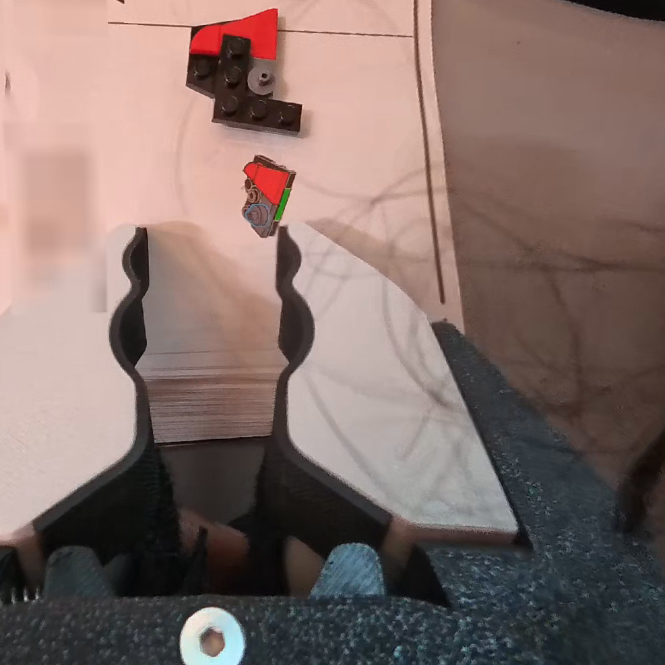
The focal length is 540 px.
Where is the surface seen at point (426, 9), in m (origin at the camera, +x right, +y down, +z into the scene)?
(0.028, -0.102, 0.169)

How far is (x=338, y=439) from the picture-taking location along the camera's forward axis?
0.077m

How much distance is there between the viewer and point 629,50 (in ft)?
0.648

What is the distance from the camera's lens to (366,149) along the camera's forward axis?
161mm

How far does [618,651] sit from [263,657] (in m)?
0.035

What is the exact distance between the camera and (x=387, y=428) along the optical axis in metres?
0.080

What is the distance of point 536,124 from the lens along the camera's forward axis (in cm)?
18.4

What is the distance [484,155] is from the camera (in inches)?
6.96

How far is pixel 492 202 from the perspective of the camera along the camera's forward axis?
0.177 m

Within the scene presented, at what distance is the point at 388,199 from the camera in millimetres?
164

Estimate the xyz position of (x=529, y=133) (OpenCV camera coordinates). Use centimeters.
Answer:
(6.0, -6.4, 18.3)

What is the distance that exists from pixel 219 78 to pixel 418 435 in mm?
110

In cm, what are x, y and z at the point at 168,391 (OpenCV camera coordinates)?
(-4.4, 1.5, 14.0)

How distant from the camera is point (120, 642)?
0.051 meters
